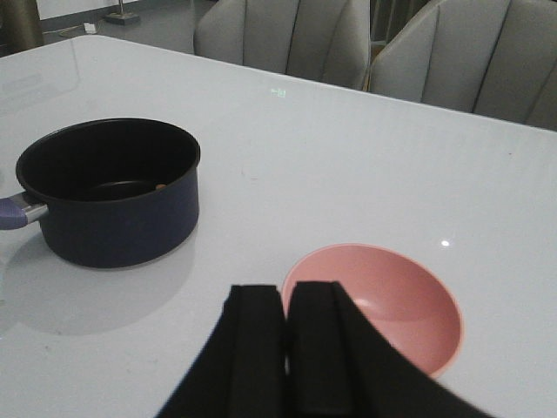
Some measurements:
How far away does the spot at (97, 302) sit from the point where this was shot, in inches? 15.1 in
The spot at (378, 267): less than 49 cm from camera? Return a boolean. true
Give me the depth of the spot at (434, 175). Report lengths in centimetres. 60.4 cm
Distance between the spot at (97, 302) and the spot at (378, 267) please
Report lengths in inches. 9.9 in
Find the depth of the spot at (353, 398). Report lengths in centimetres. 7.5 cm
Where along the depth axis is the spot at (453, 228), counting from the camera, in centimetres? 50.5 cm
